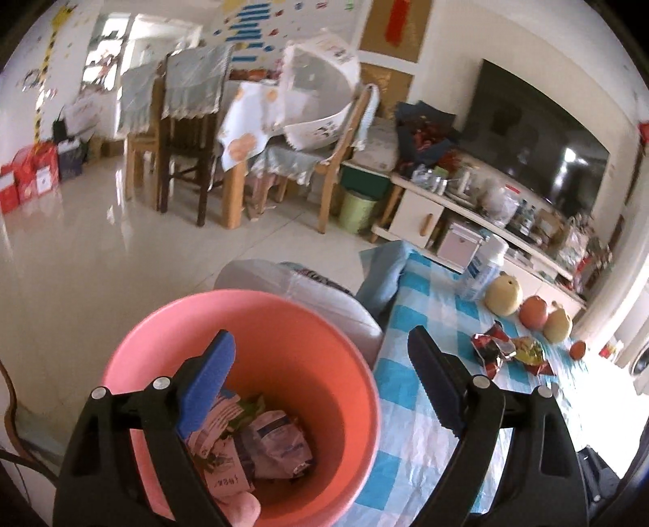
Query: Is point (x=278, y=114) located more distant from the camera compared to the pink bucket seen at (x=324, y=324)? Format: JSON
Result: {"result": true}
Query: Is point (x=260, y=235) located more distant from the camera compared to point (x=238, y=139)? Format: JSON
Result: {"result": true}
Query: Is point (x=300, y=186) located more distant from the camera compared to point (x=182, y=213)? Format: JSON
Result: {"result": true}
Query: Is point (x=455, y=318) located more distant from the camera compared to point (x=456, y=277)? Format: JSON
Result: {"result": false}
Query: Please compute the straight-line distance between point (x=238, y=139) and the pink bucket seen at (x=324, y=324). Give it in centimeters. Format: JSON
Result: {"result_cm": 106.1}
